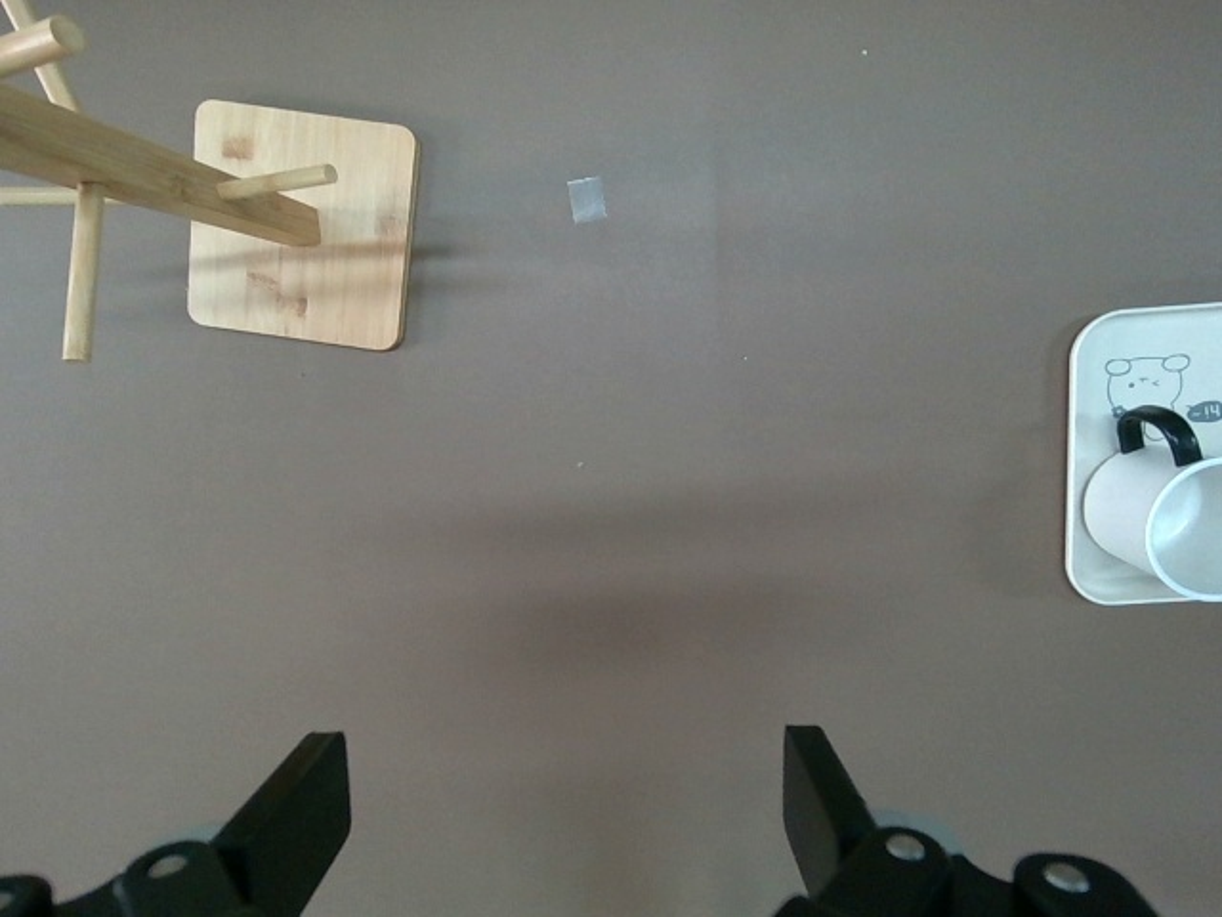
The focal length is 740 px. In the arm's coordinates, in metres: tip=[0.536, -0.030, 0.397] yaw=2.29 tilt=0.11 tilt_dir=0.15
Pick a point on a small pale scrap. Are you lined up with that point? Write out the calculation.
Small pale scrap: at (587, 201)
Where the gripper would land: (634, 454)
Offset right in the image ≈ -0.033 m
Offset up in the image ≈ 0.184 m
Image right, in the arm's axes = (cos(yaw), sin(yaw)) = (cos(2.29), sin(2.29)) = (-0.659, 0.752)
Image up, in the arm's axes = (-sin(yaw), cos(yaw)) = (-0.752, -0.659)
Move = offset right · image right + offset up · image up = -0.033 · (-0.659, 0.752) + 0.184 · (-0.752, -0.659) = (-0.117, -0.146) m
New position = tip + move = (0.536, -0.030) + (-0.117, -0.146) = (0.419, -0.176) m
Length of the move = √((-0.117)² + (-0.146)²) = 0.187 m
Lined up (within 0.02 m)? 0.187 ≥ 0.02, so no
